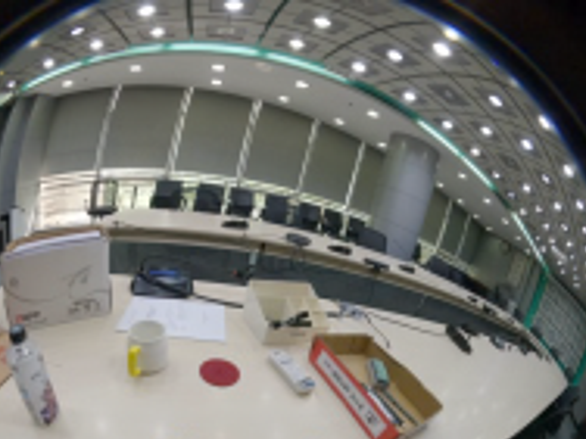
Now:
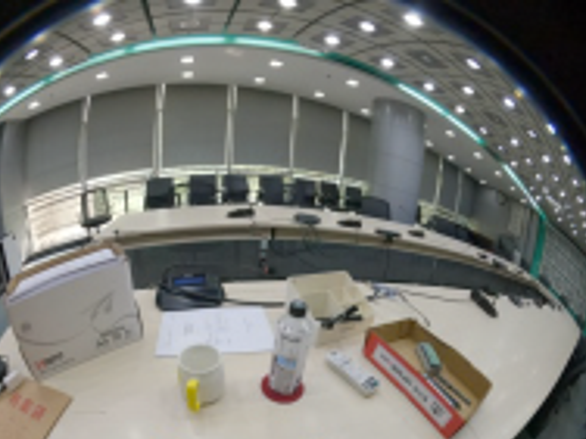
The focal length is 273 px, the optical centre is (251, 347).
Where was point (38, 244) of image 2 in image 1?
[44, 223]
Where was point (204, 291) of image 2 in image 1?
[174, 283]
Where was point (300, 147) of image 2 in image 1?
[312, 172]
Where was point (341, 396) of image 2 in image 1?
[274, 390]
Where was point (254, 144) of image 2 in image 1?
[266, 162]
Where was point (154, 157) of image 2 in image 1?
[169, 158]
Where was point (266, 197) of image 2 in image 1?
[267, 215]
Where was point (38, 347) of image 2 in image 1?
[21, 302]
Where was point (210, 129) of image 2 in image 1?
[227, 140]
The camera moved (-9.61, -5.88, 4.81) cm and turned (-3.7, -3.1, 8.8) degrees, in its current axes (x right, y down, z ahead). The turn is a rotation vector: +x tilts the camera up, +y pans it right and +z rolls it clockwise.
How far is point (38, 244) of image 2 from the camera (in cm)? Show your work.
Match in image 1: (44, 223)
Lens distortion: too large to triangulate
Depth by eye ~ 371.9 cm
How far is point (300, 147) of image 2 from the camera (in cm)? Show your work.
Match in image 1: (312, 172)
Lens distortion: too large to triangulate
Depth by eye ~ 440.9 cm
